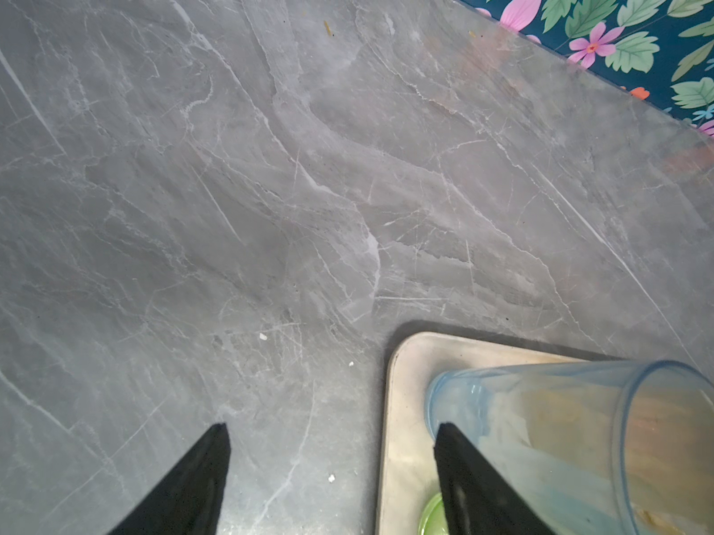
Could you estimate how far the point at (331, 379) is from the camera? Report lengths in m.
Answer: The point at (331, 379) sits about 0.224 m away.
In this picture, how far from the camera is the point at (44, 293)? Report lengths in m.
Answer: 0.171 m.
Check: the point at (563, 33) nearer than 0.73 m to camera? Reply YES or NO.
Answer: YES
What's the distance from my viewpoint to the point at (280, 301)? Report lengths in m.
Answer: Roughly 0.223 m.
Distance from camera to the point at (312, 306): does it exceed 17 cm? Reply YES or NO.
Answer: YES
